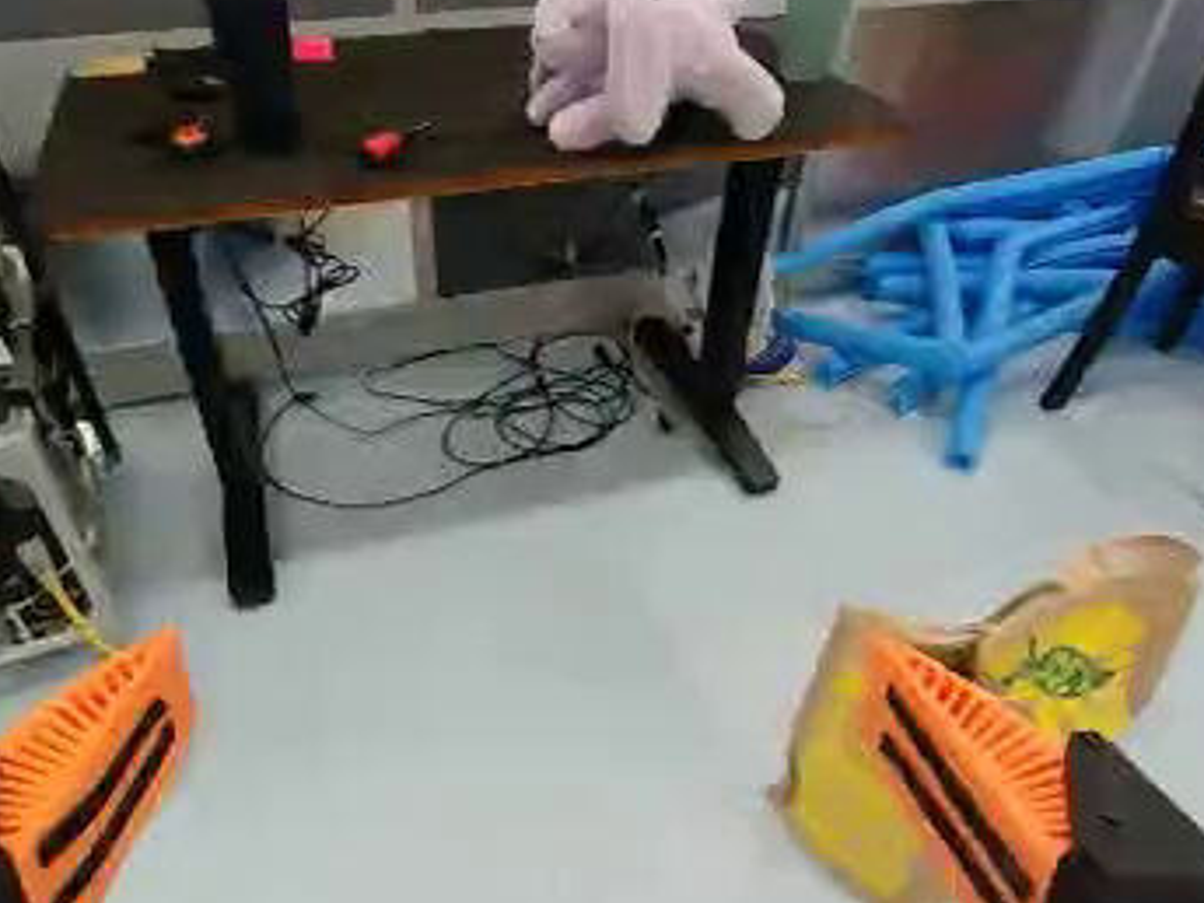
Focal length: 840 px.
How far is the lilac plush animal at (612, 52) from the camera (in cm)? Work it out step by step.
True size ≈ 25.6 cm
Edges: (533, 52), (747, 52)
Size in the image = 747 - 533 = 214 px
Distance = focal length * true size / size in the image = 840 * 25.6 / 214 = 100.5 cm
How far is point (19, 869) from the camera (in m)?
0.118
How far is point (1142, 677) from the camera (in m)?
1.038
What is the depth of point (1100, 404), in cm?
173.1
